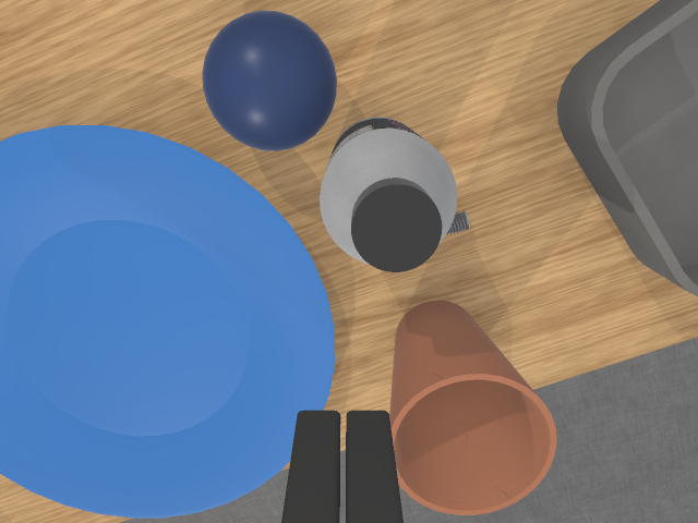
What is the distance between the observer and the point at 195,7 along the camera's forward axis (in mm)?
286

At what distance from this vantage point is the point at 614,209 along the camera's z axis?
11.95 inches

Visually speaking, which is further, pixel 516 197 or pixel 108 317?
pixel 108 317

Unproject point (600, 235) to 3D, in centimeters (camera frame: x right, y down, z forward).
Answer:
(15.7, -1.6, 32.4)

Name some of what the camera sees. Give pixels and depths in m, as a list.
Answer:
- bottle (392, 205): 0.170 m
- plate (113, 320): 0.341 m
- cup (464, 422): 0.306 m
- ball (269, 81): 0.234 m

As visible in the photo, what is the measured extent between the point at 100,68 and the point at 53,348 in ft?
0.59

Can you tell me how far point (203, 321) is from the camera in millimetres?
341

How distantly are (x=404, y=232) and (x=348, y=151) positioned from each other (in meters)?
0.05

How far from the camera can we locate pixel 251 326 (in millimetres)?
341

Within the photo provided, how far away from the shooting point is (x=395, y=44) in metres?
0.29

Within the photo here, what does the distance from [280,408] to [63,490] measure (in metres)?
0.17

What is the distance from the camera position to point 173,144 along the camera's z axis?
0.951 ft

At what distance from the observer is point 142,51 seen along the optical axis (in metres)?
0.29

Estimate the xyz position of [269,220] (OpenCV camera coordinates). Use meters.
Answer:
(-0.045, -0.024, 0.304)

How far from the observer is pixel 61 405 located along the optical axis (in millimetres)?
362

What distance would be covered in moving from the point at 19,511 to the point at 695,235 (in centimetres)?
50.7
